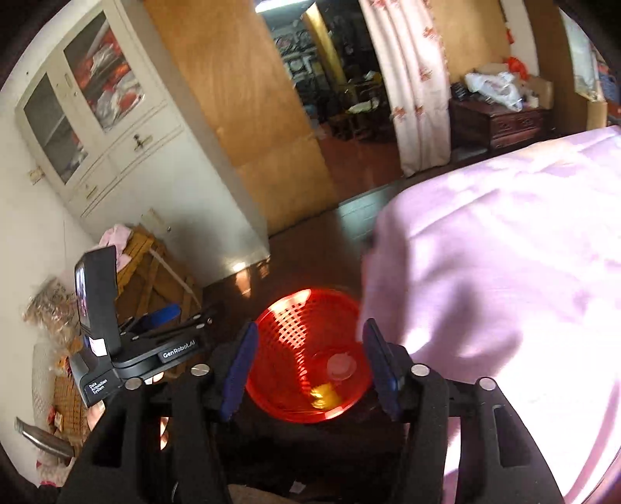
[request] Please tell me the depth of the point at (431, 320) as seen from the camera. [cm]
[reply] 12 cm
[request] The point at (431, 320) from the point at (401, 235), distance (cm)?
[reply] 6 cm
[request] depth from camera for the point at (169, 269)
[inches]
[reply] 41 in
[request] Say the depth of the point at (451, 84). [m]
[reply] 1.12 m
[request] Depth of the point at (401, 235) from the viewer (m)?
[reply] 0.16 m
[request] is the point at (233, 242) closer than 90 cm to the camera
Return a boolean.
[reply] false
